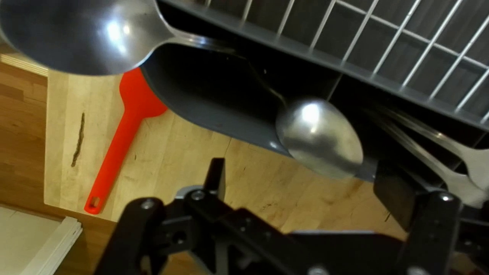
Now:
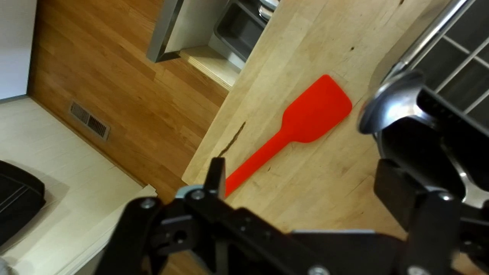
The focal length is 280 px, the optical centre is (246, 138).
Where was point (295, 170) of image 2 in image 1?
[163, 148]
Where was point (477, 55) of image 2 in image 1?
out of view
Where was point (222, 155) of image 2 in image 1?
[78, 159]
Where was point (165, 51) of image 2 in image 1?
out of view
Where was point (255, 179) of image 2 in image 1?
[126, 173]
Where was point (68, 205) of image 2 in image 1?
out of view
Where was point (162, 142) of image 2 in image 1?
hidden
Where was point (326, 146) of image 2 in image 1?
hidden
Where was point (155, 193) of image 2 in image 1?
[77, 222]
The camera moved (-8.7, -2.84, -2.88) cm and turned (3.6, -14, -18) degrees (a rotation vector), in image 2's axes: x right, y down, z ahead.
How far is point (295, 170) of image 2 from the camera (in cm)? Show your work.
Match in image 1: (163, 148)
Lens distortion: small
Without the rotation = (163, 148) rotated by (-3.6, 14, 18) degrees = (231, 150)
Parallax in x = 231 - 295 = -64 px
Pixels from centre = 231 - 246 = -15 px
Depth = (focal length * move right - pixels from centre * move ahead) / parallax = (280 * (-8.7) - (-15) * (-2.88)) / (-64) = (-2436 - 43.2) / (-64) = -2479.2 / (-64) = 38.7 cm
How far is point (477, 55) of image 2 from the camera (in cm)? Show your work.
Match in image 1: out of view, so can't triangulate
Depth by eye ~ 22.9 cm
